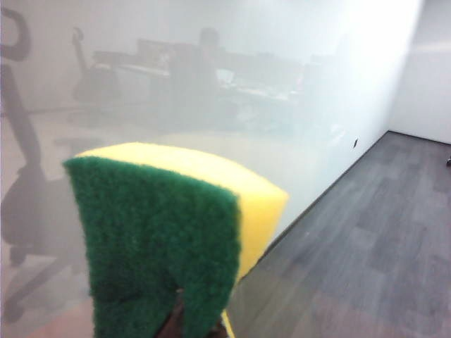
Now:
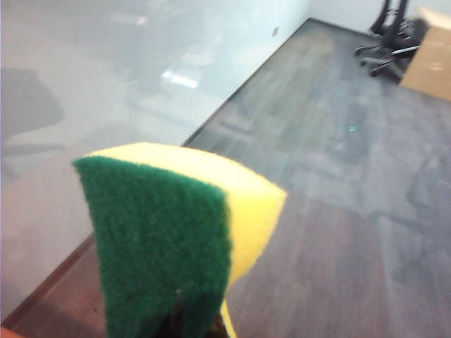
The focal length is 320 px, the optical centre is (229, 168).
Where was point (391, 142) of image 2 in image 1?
out of view
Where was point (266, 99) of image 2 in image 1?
[350, 210]
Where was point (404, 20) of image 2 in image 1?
out of view
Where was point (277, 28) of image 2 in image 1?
[356, 141]
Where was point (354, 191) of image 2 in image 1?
out of view
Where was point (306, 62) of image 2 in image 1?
[391, 172]
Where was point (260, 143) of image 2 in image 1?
[347, 259]
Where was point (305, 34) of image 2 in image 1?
[386, 145]
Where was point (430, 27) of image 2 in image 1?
out of view
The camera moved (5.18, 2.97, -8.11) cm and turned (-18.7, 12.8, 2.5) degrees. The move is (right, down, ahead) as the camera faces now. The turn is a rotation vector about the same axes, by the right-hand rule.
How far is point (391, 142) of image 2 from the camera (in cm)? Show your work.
Match in image 1: out of view, so can't triangulate
Estimated depth: about 266.5 cm
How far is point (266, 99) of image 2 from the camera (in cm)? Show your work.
Match in image 1: (350, 210)
Lens distortion: small
Corrected for the turn = (350, 210) rotated by (18.7, -12.8, -2.5) degrees = (273, 101)
Disparity in x = 273 - 266 = 7 px, too small to triangulate
Estimated depth: about 286.9 cm
